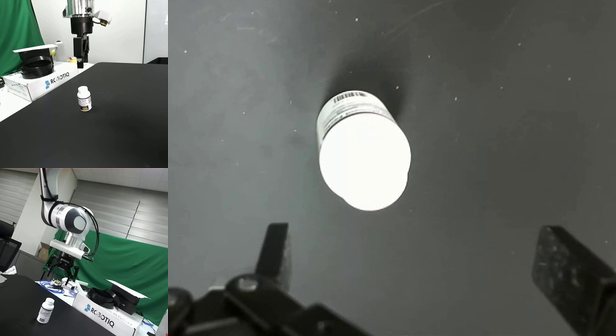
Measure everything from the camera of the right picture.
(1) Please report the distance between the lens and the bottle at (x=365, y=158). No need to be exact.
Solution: 0.26 m.
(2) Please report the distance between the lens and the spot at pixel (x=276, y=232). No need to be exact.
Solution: 0.14 m.
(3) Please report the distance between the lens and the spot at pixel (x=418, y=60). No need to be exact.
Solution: 0.34 m.
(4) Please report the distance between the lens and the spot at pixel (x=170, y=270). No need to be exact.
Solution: 0.37 m.
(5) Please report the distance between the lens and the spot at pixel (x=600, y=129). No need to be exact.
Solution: 0.39 m.
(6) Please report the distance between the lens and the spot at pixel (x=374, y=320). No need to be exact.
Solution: 0.43 m.
